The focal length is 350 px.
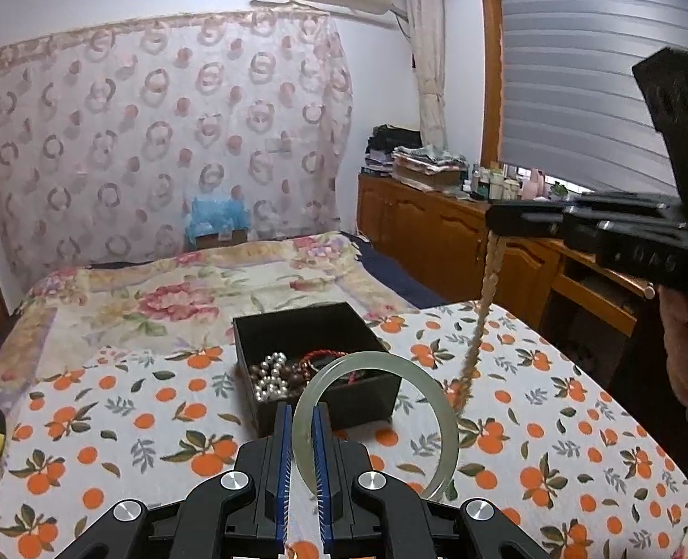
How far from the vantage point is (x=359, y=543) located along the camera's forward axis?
0.198 ft

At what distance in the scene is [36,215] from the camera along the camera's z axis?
1418 millimetres

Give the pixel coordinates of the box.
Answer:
(320, 361)

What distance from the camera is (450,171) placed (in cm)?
182.0

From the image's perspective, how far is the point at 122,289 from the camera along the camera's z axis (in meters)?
1.093

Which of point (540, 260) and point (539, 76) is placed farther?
point (539, 76)

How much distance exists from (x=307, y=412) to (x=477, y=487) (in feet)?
0.705

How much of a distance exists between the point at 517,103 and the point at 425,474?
2083 millimetres

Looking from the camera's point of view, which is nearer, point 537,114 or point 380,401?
point 380,401

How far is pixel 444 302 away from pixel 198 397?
98.9 centimetres

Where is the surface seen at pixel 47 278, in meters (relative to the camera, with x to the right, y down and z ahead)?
(-1.187, -0.052, 1.028)

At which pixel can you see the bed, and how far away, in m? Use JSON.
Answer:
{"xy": [557, 423], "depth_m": 0.308}

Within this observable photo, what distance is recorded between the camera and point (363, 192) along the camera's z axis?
2.389 meters

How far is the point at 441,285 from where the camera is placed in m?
1.830

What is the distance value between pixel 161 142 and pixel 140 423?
191.5cm

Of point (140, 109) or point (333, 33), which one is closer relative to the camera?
point (140, 109)

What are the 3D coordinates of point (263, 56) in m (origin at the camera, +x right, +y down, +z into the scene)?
(-0.433, -1.387, 1.769)

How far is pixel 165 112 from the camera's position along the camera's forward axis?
5.398 ft

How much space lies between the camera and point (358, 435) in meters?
0.286
